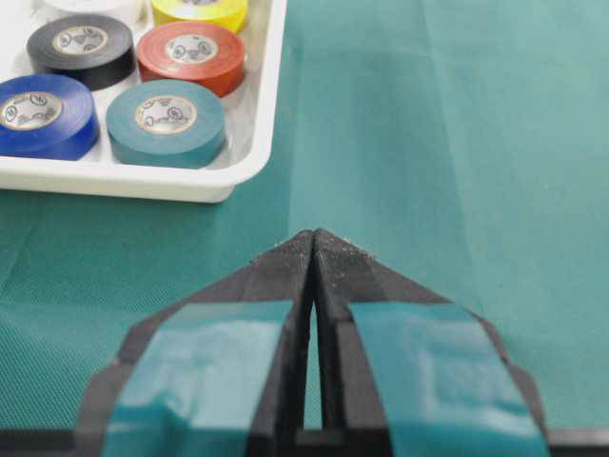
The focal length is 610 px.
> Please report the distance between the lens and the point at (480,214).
13.6 inches
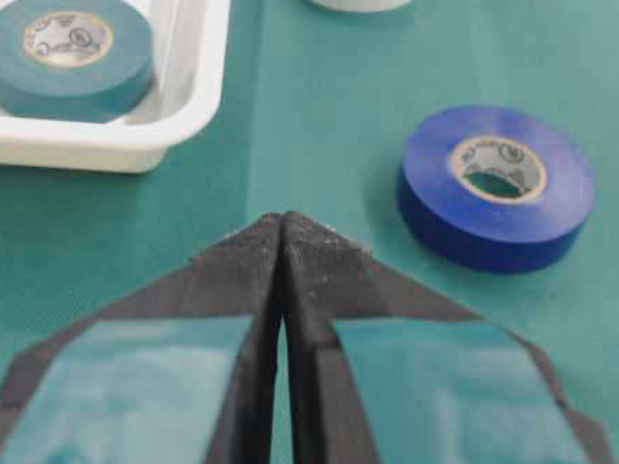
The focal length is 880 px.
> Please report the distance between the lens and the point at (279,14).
17.0 inches
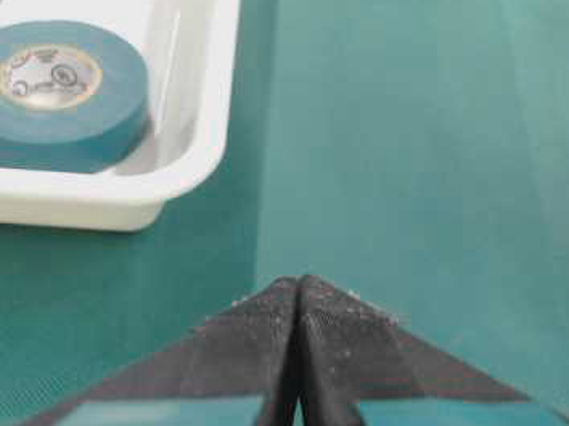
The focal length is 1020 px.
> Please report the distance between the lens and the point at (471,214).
14.0 inches
